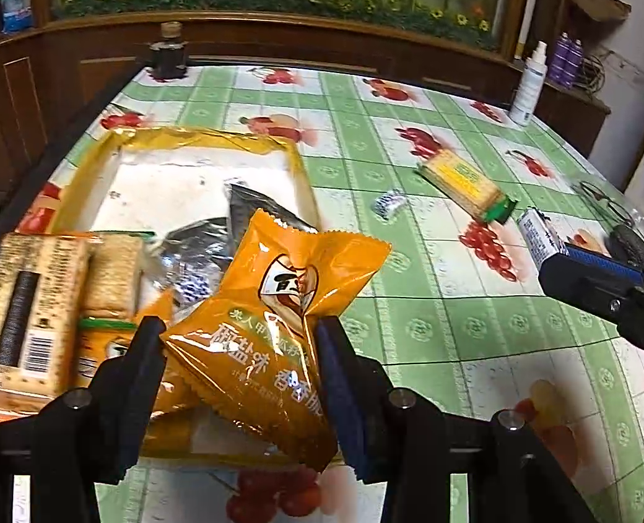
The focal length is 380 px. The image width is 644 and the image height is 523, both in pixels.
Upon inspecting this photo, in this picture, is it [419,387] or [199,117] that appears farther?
[199,117]

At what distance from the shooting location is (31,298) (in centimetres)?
15.7

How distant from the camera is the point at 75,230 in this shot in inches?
9.65

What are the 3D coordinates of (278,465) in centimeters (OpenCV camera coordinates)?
(-1.7, 10.2, 17.1)

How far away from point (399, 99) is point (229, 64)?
0.989ft

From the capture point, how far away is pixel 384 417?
0.263 ft

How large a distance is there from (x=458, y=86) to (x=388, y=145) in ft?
3.681

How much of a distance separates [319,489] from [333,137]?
1.276ft

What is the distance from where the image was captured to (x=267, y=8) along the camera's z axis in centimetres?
107.7

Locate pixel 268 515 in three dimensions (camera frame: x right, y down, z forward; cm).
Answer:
(-2.0, 13.6, 17.0)

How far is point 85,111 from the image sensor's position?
400 mm

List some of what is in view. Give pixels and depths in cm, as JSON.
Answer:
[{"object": "yellow tray", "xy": [91, 174], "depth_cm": 27.4}, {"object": "silver packet", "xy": [197, 242], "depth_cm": 25.1}, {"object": "orange snack packet", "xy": [290, 317], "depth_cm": 12.0}]

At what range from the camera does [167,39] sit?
501 millimetres

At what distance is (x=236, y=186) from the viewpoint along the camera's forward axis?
269mm

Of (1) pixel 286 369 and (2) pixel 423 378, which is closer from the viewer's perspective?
(1) pixel 286 369

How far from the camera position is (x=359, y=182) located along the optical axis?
0.395 meters

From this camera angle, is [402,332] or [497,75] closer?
[402,332]

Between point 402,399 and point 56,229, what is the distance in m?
0.246
